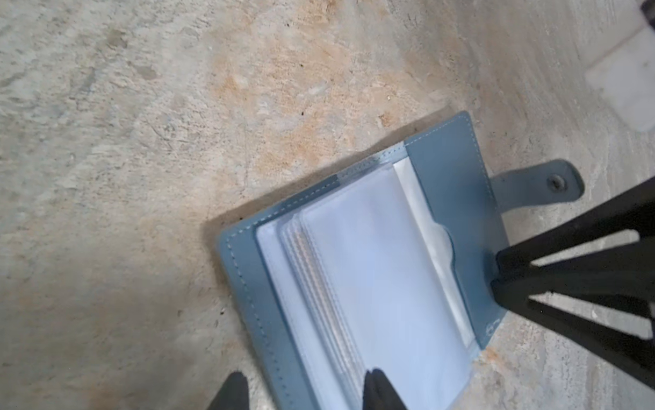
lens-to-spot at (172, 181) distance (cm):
12
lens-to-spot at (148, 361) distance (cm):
11
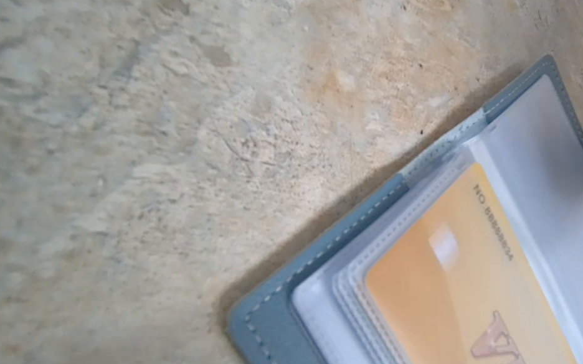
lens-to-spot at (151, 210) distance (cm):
9
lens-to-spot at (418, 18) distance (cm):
14
